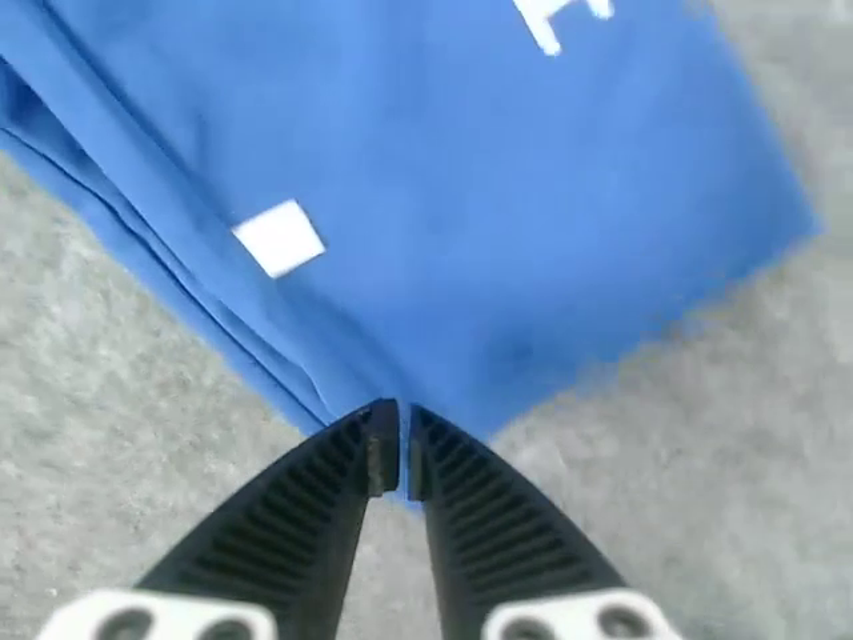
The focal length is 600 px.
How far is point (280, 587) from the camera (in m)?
0.082
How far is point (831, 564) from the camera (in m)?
0.216
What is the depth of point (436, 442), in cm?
12.5
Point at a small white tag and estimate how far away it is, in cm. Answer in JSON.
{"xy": [280, 236], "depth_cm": 16.2}
